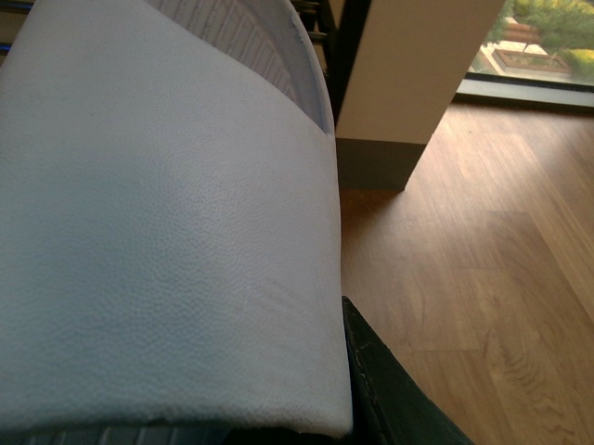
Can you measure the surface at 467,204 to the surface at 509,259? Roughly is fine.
139 mm.

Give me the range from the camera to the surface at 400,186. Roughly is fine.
729 mm.

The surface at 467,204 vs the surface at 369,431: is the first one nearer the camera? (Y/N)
N.

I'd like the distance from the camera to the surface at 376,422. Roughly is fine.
60 mm.

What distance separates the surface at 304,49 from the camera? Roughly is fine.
99 mm.

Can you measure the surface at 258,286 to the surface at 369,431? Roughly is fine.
30 mm.

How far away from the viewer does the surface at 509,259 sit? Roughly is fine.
673 mm.

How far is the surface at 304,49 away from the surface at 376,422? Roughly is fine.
90 mm.

